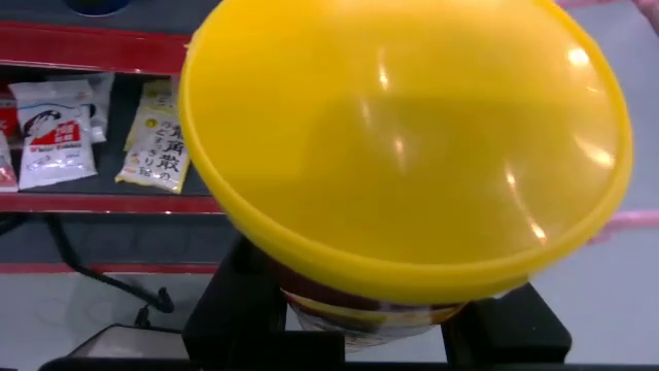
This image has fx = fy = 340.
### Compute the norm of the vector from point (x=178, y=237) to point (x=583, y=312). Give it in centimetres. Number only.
142

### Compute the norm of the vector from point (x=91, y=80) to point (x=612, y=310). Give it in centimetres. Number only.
175

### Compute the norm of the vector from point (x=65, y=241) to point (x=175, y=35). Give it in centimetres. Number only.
98

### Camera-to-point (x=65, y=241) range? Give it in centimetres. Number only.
101

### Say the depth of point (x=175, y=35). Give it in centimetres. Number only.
33

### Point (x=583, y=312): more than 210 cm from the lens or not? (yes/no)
no

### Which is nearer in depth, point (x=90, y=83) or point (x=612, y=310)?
point (x=90, y=83)

